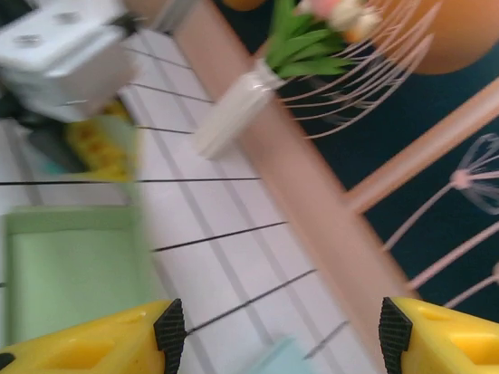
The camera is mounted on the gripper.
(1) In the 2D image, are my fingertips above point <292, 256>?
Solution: No
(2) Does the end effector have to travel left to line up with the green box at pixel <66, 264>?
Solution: Yes
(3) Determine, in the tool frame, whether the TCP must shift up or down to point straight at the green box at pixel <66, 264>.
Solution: Down
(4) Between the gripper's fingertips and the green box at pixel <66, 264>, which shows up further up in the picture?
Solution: The green box at pixel <66, 264>
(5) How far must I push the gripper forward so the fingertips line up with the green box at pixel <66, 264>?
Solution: 7.6 inches
